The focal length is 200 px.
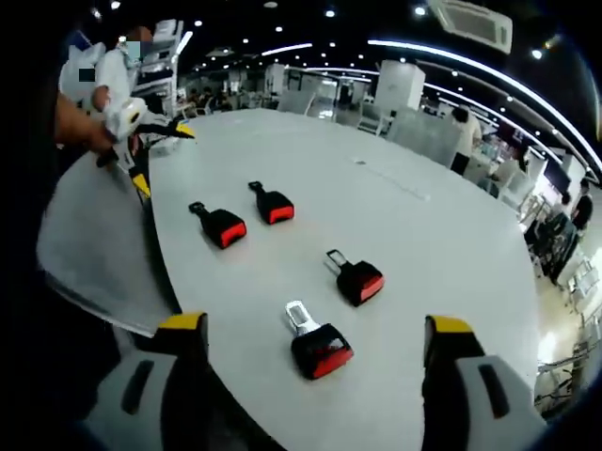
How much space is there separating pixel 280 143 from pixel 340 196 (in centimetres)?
42.7

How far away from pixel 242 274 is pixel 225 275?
0.077ft

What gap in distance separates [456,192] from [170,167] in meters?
1.02

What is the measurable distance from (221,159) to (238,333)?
0.53 meters

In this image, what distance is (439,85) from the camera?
3.71m

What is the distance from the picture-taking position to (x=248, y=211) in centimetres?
35.9

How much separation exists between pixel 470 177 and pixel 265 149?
3050 mm

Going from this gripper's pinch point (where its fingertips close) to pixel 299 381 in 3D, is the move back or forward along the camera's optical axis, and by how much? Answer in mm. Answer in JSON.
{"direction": "forward", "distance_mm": 31}

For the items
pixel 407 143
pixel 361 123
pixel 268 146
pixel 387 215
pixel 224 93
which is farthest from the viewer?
pixel 224 93

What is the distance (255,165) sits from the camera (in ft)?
1.72

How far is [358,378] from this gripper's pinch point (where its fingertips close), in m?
0.11

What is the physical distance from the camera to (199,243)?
0.28 meters

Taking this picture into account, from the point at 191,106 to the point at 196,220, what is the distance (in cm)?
456.9

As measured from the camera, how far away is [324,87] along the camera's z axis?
4.52 meters

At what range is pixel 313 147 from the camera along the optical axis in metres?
0.70

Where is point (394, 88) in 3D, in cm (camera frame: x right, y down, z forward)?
(205.9, -338.1, 352.4)

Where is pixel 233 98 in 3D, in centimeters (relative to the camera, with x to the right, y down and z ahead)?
(-197.1, -352.7, 417.9)

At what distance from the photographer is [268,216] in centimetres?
32.8

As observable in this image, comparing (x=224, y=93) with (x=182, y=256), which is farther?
(x=224, y=93)

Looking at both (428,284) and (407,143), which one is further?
(407,143)

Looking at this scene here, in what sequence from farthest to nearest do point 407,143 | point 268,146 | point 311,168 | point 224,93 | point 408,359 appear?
point 224,93 → point 407,143 → point 268,146 → point 311,168 → point 408,359

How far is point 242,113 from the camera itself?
1.40 metres

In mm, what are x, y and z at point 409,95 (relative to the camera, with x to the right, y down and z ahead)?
(2340, -3121, 3364)

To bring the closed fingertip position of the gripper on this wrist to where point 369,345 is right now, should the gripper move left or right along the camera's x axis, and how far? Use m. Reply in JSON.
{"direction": "right", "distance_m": 0.066}

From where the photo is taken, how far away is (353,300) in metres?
0.23

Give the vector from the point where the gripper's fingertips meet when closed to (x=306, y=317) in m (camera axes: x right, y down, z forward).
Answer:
(-0.006, 0.038, 0.090)

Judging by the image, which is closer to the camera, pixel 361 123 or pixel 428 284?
pixel 428 284
